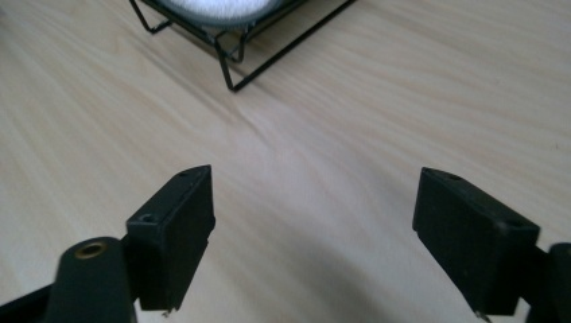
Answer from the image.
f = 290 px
measured depth of the surface at (450,120): 18.5 centimeters
the surface at (551,176) camera range: 16.2 centimeters
the surface at (490,191) distance from the surface at (450,120): 5.0 centimeters
camera depth of the surface at (490,191): 16.0 centimeters
camera-to-surface at (502,63) distance: 20.7 centimeters
the surface at (303,228) compared to the surface at (295,89), nearer: the surface at (303,228)
the surface at (26,167) depth (from camera): 18.6 centimeters
